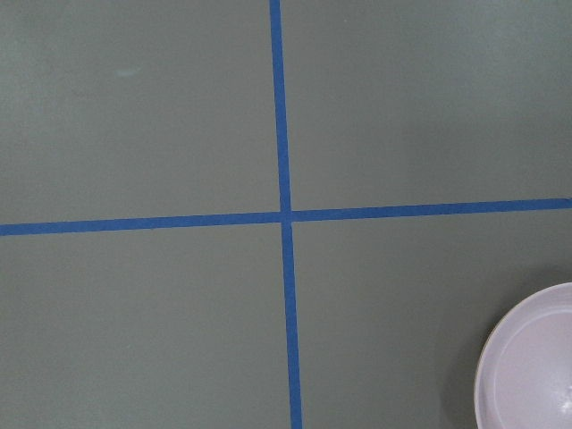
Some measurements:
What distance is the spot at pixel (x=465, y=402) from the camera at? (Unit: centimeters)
37.9 centimeters
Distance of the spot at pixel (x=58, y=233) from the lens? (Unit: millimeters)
383 millimeters
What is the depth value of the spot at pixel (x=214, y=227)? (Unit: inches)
15.2 inches
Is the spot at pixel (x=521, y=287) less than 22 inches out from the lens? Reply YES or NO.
YES
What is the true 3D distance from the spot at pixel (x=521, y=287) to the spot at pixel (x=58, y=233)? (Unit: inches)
17.1 inches
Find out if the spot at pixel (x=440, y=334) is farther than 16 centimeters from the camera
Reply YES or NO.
YES
